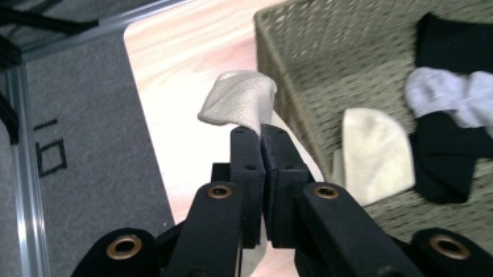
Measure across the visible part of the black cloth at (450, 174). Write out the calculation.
True size: about 9.1 cm
Opposite edges: (440, 202), (470, 127)
Size in the image = sqrt((470 - 440)^2 + (202 - 127)^2) = 81 px
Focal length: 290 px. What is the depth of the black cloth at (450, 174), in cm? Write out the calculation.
Depth = focal length * true size / size in the image = 290 * 9.1 / 81 = 32.6 cm
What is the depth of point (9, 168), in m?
1.075
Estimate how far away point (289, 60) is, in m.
0.349
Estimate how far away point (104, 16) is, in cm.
125.1
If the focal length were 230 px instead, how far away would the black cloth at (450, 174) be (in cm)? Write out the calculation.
Depth = focal length * true size / size in the image = 230 * 9.1 / 81 = 25.8 cm
